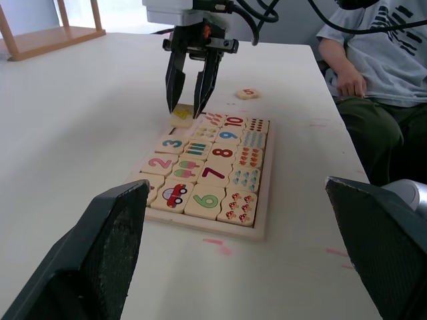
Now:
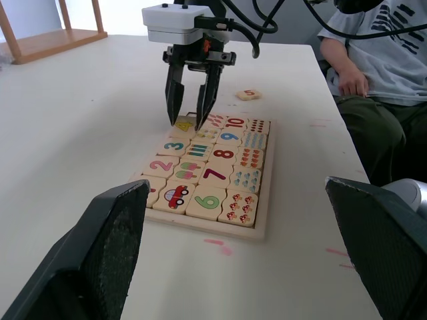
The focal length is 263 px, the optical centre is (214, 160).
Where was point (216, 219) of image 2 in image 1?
[215, 218]
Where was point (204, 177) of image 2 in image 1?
[203, 175]
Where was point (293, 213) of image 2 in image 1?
[292, 213]
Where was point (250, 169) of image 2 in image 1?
[249, 168]
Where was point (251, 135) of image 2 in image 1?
[250, 134]
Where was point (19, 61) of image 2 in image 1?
[16, 57]
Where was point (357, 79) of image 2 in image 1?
[356, 80]
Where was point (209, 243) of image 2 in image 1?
[208, 243]
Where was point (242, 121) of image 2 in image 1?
[241, 120]
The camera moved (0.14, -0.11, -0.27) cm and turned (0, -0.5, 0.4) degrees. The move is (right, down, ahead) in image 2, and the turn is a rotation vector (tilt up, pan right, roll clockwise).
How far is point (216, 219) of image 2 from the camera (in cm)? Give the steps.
In image 1: (215, 218)
Lens distortion: small
With the camera's turn undone = (215, 218) rotated by (0, 0.5, -0.4) degrees = (218, 218)
Shift in x = 218 - 216 = 2 px, too small to triangulate
Depth ≈ 20.4 cm
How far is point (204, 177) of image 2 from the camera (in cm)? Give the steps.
In image 1: (203, 175)
Lens distortion: small
With the camera's turn undone = (203, 175) rotated by (0, 0.5, -0.4) degrees = (205, 175)
Shift in y = 175 - 177 = -2 px, too small to triangulate
Depth ≈ 24.4 cm
